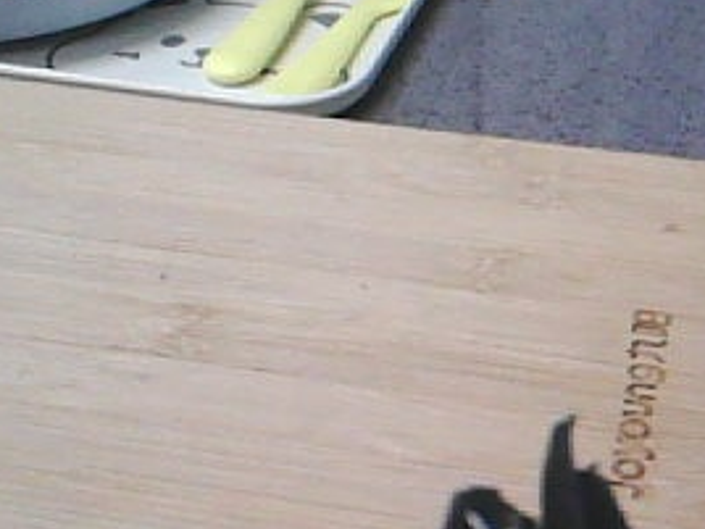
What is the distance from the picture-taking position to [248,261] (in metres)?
0.370

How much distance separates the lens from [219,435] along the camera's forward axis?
31.3cm

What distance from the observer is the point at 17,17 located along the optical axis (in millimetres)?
489

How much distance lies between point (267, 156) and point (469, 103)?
9.6 cm

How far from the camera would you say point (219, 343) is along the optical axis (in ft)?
1.120

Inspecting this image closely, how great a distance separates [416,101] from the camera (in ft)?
1.577

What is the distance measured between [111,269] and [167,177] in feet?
0.161

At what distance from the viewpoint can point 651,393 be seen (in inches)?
12.48

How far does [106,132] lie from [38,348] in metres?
0.110

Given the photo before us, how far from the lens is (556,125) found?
464 mm

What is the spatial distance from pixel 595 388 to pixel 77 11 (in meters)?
0.273

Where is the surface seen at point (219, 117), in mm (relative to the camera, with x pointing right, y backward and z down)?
(-44, -439, -49)

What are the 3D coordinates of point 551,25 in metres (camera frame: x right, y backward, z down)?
(0.082, -0.532, -0.100)

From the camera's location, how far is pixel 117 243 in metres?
0.380

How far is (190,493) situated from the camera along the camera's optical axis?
29.8 centimetres

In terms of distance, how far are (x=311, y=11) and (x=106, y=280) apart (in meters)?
0.205

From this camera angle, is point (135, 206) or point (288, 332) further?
point (135, 206)

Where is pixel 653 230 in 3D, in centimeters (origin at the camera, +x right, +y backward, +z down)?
(8.9, -37.6, -1.0)

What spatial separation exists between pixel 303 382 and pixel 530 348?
0.059m
